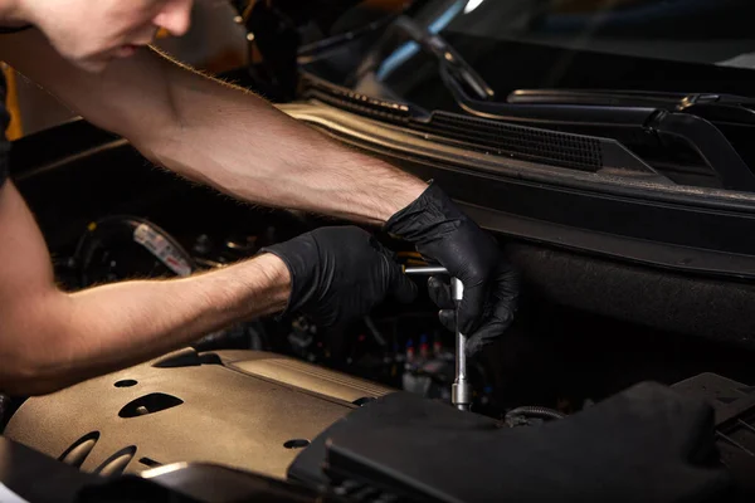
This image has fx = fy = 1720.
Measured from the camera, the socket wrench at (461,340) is 182 centimetres away.
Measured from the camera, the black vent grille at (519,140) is 199 centimetres away.
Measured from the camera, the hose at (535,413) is 174 centimetres away.
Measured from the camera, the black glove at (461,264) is 179 centimetres away.
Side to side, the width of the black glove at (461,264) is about 8 centimetres.
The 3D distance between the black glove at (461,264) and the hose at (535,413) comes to 17 centimetres.
